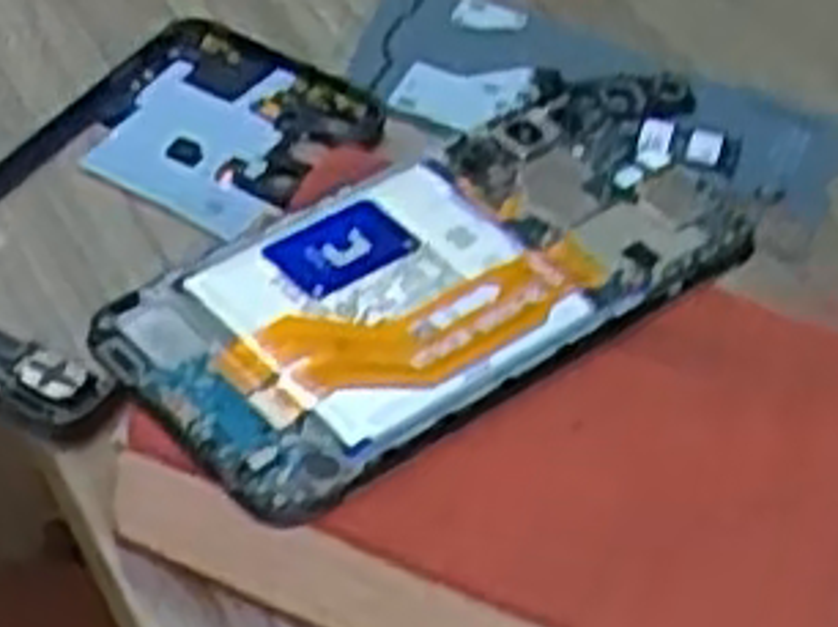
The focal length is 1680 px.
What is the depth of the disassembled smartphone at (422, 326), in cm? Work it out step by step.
Edges: (173, 438), (727, 146)
Physical size parallel to the image plane ≈ 14.8 cm
Apparent size = sqrt((727 - 173)^2 + (438 - 146)^2) = 626 px
Depth = focal length * physical size / apparent size = 1680 * 14.8 / 626 = 39.7 cm
